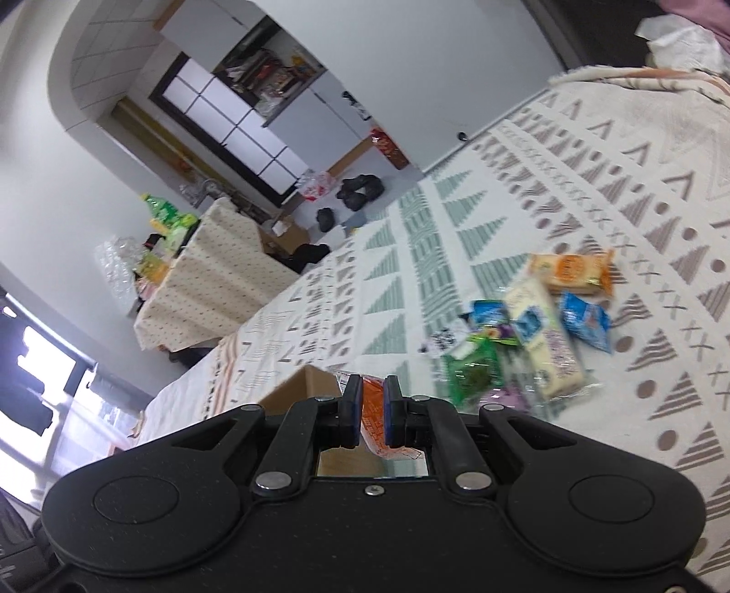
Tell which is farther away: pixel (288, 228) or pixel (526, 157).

pixel (288, 228)

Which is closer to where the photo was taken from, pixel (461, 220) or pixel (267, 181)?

pixel (461, 220)

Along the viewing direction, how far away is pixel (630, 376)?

approx. 201 mm

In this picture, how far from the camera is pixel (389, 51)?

approx. 1157 mm

